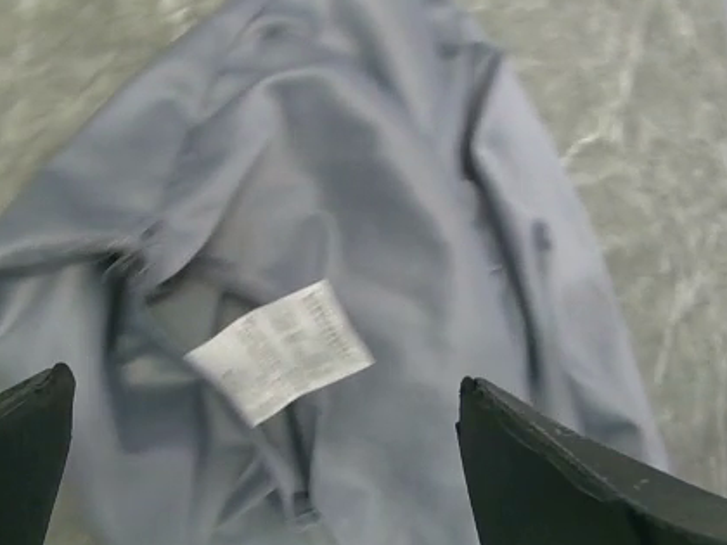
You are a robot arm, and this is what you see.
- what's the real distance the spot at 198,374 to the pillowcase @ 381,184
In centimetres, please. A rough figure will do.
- 12cm
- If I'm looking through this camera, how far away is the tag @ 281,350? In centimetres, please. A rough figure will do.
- 30cm
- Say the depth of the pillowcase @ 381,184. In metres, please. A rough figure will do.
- 0.33m
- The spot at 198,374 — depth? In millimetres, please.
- 288mm
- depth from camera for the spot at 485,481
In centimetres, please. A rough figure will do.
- 13cm
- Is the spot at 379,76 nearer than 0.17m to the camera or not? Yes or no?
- no
